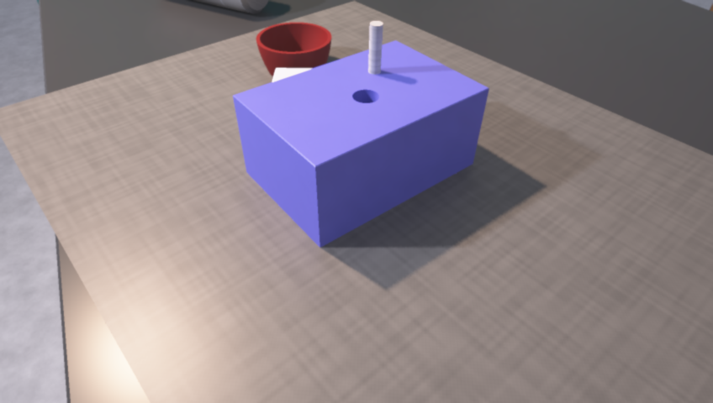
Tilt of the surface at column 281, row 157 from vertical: 0 degrees
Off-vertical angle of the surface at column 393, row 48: 90 degrees
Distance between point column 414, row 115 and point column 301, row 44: 210 mm
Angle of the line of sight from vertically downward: 48 degrees
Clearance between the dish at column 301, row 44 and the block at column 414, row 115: 71 mm
